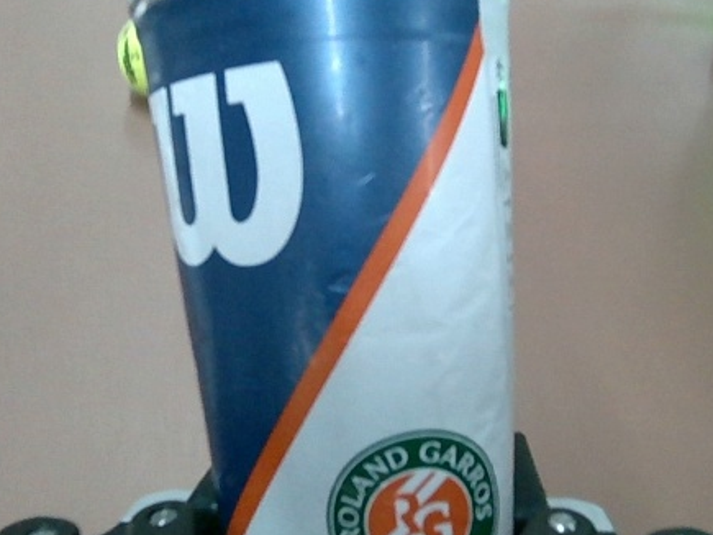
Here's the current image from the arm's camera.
Prompt: please estimate depth for the point at (566, 20)
(in centimetres) Round it. Answer in JSON.
Response: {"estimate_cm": 74}

Prompt: So how far away from us is the can at (335, 255) in this picture in centimetres? Round it. Answer in JSON.
Response: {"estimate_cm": 10}

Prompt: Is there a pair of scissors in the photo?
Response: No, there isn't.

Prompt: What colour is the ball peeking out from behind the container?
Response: The ball is bright yellow-green.

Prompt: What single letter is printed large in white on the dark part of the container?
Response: W

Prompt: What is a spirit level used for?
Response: Checking if a surface is level

Prompt: Depth-wise, which is further back, the point at (284, 120) or the point at (607, 507)? Answer in JSON.
Response: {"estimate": "point at (607, 507)"}

